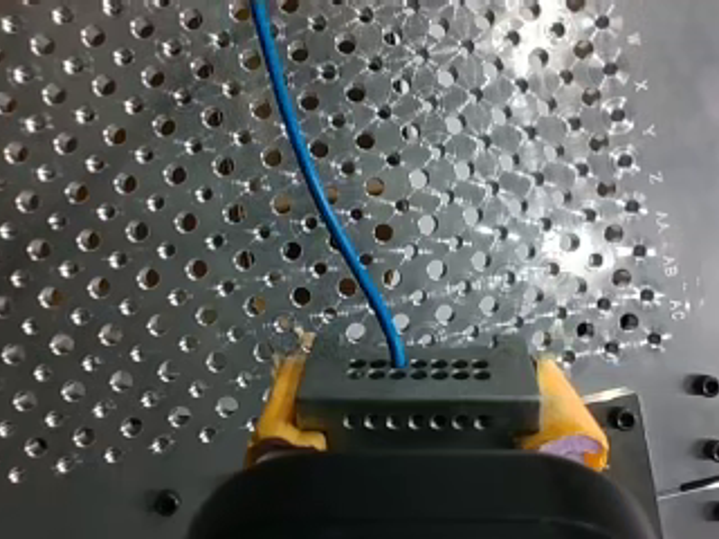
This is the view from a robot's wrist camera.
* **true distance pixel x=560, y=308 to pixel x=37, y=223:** 8.8 inches
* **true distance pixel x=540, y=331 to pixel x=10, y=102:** 9.5 inches
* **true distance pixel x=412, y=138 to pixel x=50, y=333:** 6.8 inches
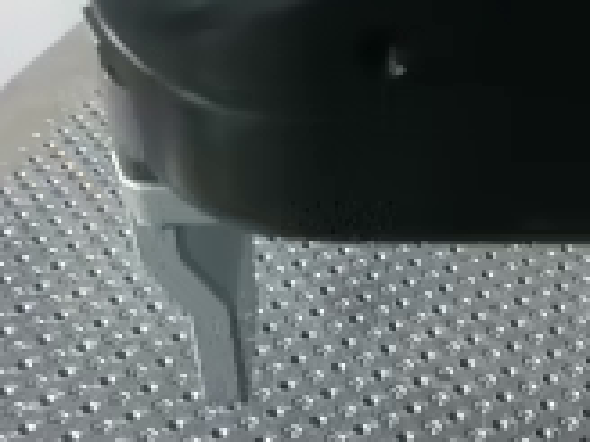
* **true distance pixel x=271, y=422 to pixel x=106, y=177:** 9.3 inches
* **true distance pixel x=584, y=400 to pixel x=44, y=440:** 9.6 inches
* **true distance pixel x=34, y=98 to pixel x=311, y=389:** 13.3 inches
